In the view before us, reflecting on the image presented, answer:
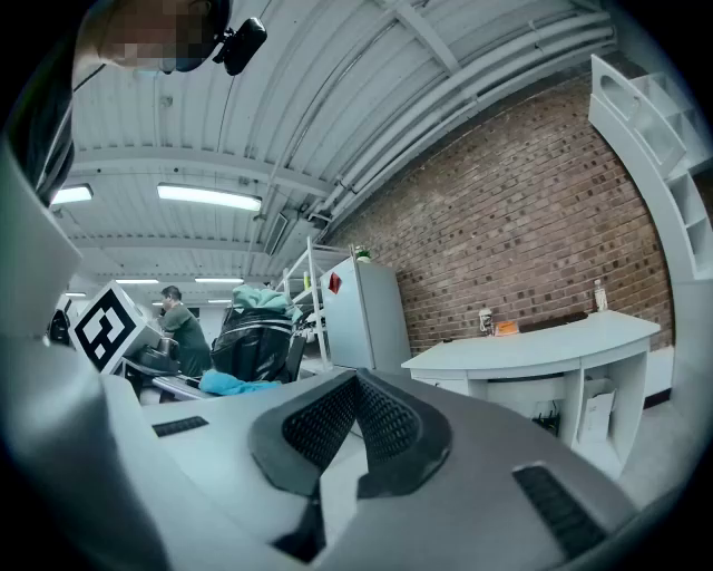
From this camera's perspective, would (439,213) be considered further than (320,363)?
No

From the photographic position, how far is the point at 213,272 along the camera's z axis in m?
3.738

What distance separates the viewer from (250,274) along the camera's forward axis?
428.6cm

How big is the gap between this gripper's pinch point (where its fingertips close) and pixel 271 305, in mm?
121

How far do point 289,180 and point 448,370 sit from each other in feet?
7.448

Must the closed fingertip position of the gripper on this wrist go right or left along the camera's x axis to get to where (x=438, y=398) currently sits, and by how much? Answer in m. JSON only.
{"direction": "right", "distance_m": 0.047}

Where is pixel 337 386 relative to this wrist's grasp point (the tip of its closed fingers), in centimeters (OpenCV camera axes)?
(-0.5, 0.6, -1.6)

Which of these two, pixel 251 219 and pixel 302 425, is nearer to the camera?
pixel 302 425

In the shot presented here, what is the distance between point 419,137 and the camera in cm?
121.4

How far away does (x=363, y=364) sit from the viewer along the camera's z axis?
1148mm

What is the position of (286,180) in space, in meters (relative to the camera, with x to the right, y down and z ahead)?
(-0.808, -1.221, 1.666)

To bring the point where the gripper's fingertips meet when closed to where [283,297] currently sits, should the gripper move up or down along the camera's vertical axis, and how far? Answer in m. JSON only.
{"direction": "up", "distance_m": 0.040}

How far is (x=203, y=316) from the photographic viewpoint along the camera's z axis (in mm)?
3893

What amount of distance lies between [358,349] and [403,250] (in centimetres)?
102.5

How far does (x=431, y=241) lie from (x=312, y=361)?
188.0 cm

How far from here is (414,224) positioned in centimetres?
150.5

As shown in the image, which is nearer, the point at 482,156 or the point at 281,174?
the point at 482,156

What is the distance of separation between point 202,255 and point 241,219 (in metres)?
1.706

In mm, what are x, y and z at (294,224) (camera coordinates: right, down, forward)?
(-943, -930, 2369)

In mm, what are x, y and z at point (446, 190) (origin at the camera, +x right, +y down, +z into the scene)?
(771, -836, 1249)

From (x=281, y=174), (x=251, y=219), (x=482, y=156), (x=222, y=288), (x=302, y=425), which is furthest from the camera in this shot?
(x=222, y=288)

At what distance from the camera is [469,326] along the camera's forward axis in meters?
1.128

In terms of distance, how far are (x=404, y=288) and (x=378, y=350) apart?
68.7cm

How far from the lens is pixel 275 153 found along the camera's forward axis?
1.469 m

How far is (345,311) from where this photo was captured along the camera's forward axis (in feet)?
4.293

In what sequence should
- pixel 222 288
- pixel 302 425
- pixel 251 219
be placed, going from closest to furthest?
pixel 302 425, pixel 251 219, pixel 222 288

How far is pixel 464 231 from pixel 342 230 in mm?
1677
